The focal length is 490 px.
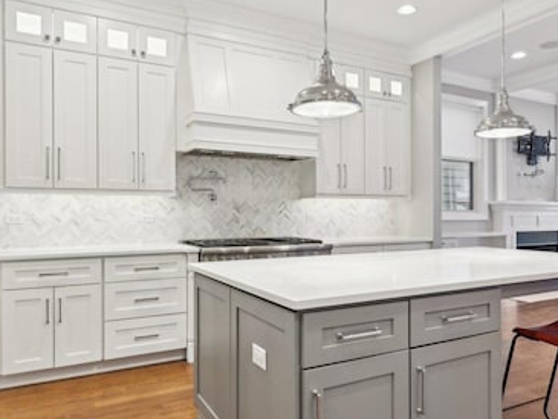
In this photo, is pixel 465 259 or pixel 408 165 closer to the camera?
pixel 465 259

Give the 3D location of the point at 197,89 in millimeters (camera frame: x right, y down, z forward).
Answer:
(-669, -1000, 4111)

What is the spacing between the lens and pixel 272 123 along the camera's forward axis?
4.38m

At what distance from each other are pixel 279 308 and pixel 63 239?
292 cm

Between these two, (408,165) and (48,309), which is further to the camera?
(408,165)

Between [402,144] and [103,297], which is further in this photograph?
[402,144]

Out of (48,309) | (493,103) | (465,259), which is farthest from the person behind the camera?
(493,103)

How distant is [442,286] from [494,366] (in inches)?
19.6

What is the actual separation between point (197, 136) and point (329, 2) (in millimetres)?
1653

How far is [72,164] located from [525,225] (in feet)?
18.7

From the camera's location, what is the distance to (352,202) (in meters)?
5.49

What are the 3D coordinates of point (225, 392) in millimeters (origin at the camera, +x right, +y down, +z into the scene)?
(-240, 830, 2239)

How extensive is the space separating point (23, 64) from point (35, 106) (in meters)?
0.30

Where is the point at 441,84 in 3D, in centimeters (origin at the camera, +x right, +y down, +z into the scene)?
(185, -142, 548)

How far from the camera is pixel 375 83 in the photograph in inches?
204

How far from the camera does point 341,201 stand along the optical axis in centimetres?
542

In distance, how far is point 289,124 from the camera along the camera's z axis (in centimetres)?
446

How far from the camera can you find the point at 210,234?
15.3ft

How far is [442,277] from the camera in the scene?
6.85ft

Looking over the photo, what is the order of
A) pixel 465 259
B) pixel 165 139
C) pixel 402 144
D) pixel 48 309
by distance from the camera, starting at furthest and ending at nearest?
1. pixel 402 144
2. pixel 165 139
3. pixel 48 309
4. pixel 465 259

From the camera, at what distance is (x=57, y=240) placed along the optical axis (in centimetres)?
406

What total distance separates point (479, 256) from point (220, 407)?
1.80m

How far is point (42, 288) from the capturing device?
3.45 metres
